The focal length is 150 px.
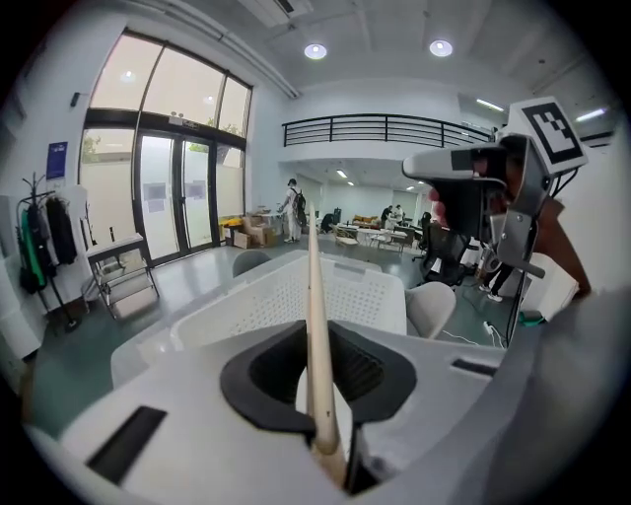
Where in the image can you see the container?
(265,296)

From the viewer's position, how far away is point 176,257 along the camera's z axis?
225.6 centimetres

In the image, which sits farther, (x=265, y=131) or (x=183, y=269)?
(x=265, y=131)

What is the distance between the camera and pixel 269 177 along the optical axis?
12.703ft

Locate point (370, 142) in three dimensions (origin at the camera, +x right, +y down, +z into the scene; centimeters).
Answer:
(138.2, -268.1, 307.9)

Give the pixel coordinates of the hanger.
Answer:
(315, 315)

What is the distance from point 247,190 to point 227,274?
2363mm

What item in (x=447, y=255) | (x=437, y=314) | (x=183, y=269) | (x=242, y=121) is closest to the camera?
(x=437, y=314)

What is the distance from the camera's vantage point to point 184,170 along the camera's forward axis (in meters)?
2.007

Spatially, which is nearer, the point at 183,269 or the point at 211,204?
the point at 183,269

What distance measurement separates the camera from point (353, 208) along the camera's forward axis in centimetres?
740.6

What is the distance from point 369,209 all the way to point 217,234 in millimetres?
6713

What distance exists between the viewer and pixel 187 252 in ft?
8.131

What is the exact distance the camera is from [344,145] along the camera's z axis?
3317 mm

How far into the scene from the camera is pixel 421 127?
8.498ft

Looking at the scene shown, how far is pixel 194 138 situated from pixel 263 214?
2319mm

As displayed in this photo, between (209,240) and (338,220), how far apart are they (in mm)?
6070

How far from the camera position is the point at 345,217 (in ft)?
25.178

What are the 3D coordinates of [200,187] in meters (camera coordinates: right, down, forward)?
(-2.282, -1.262, 2.429)
